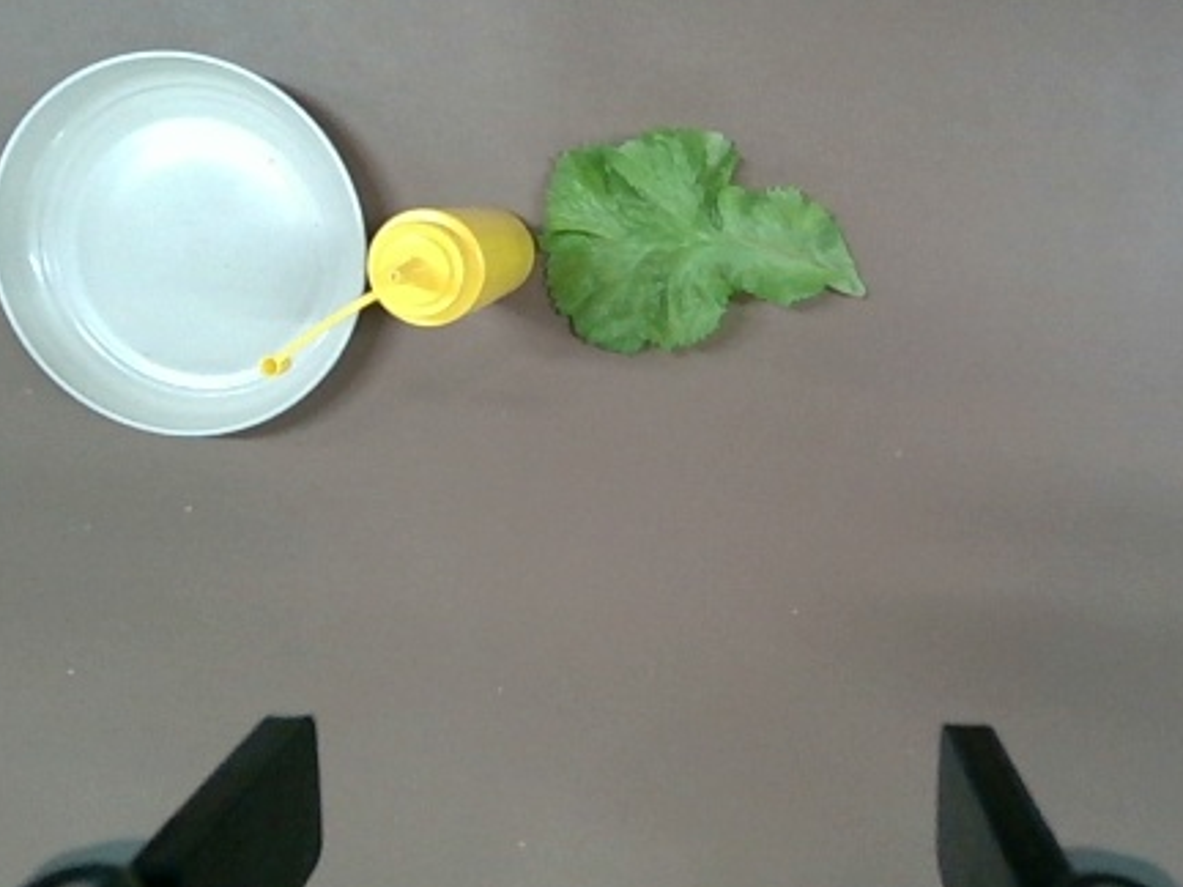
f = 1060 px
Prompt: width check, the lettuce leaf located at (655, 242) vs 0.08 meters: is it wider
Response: Yep.

